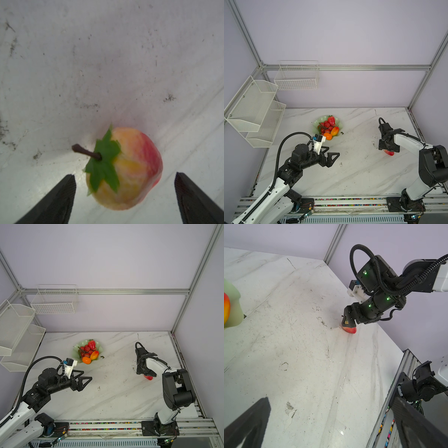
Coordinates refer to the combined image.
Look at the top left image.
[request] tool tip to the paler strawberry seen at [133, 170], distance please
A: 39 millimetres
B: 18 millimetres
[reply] B: 18 millimetres
